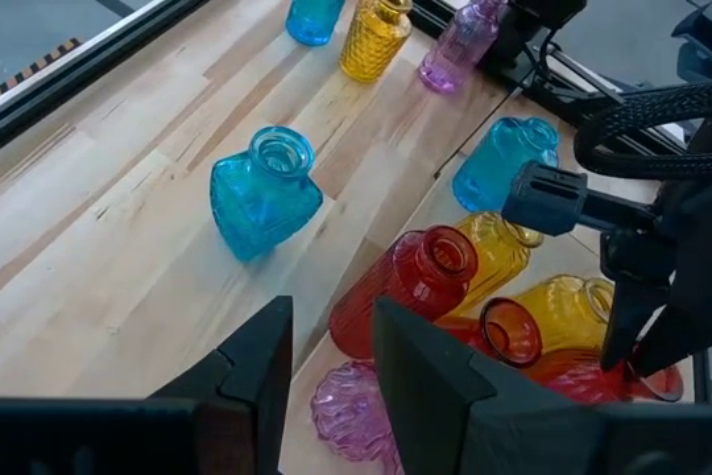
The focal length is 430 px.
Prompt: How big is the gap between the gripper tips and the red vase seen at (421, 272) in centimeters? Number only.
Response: 14.1

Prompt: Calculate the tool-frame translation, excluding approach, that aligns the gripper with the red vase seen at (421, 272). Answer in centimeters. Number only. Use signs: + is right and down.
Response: 5.7, 4.2

